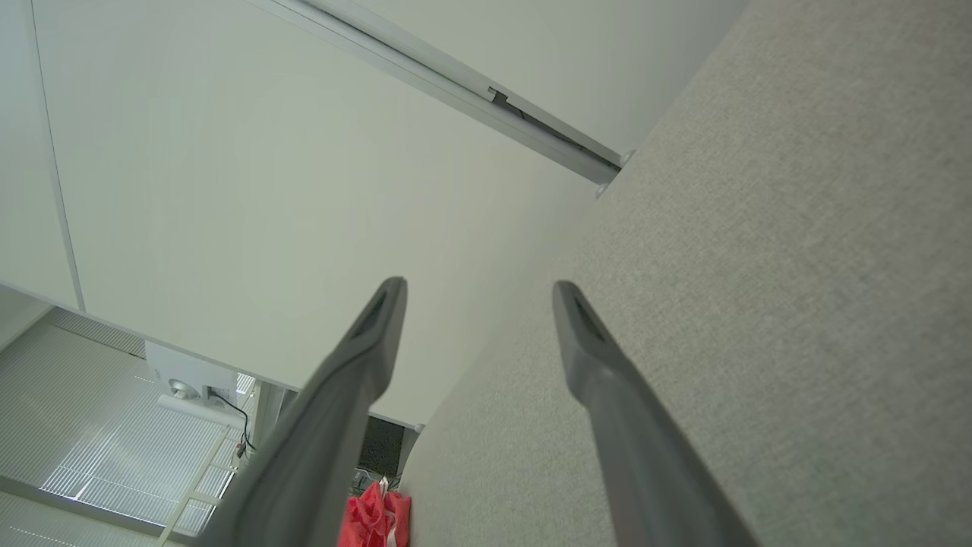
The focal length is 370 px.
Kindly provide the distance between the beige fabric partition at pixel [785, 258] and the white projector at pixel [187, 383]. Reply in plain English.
About 196.7 centimeters, straight-line.

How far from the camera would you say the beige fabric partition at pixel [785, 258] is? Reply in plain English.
About 16.6 centimeters from the camera.

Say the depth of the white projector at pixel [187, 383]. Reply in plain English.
149.5 centimeters.

